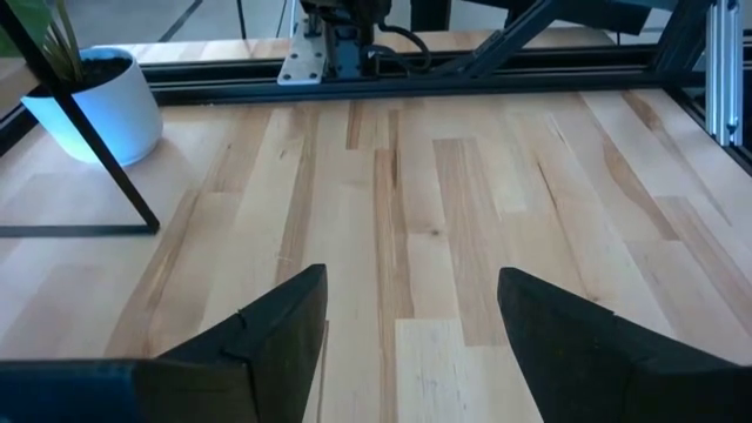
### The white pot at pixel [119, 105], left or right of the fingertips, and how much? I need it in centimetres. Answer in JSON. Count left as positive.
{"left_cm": 23.9}

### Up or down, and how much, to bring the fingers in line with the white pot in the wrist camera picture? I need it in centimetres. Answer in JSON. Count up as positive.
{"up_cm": 3.3}

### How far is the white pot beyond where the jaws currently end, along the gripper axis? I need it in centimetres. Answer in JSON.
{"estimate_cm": 24.6}

